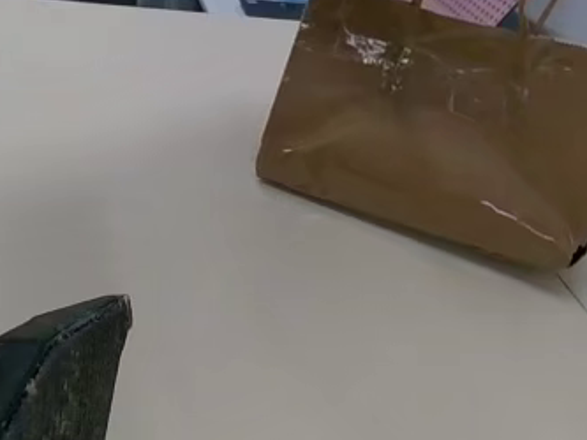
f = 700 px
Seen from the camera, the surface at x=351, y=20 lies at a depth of 16.2 inches.
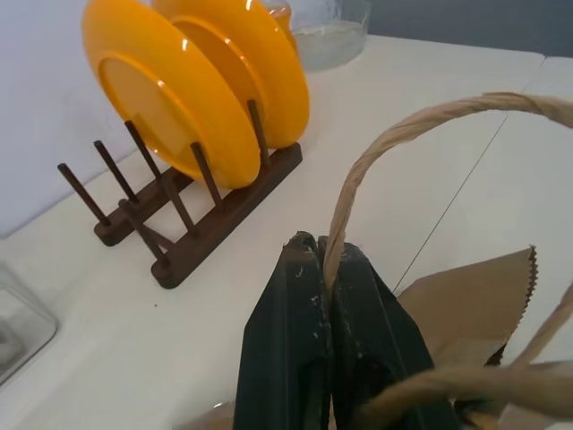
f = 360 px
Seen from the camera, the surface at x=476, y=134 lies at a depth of 14.8 inches.
